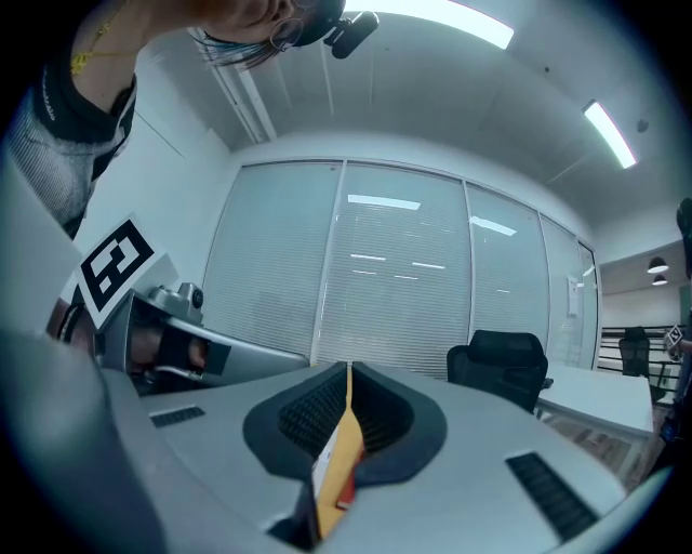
pixel <364, 254> depth (from camera): 43.5 inches
pixel <420, 155> range from camera: 47.9 inches
depth of pixel <461, 239>: 43.4 inches
true distance pixel <461, 239> to pixel <420, 155>: 33.8 inches
